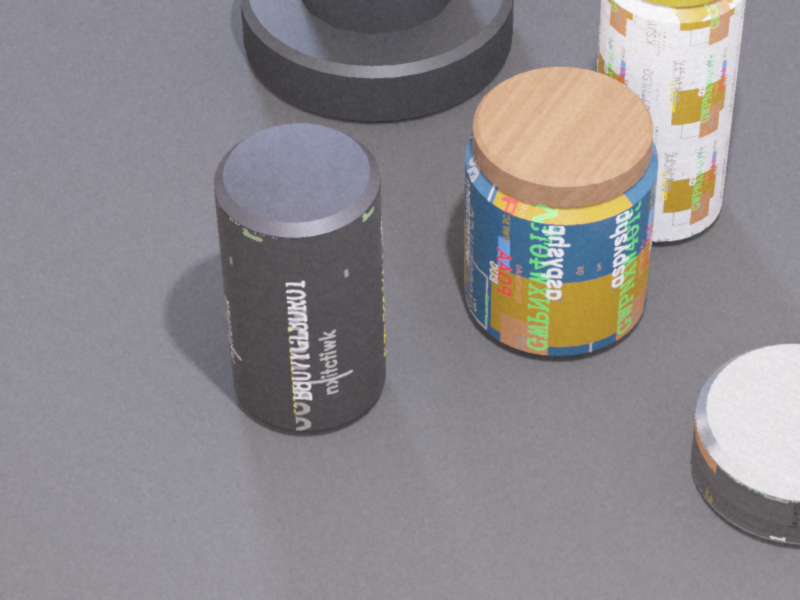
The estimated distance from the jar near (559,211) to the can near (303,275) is 112 millimeters.
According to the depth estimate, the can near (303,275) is 900 millimeters from the camera.
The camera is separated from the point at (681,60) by 965 millimeters.
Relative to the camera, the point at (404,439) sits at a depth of 968 millimeters.
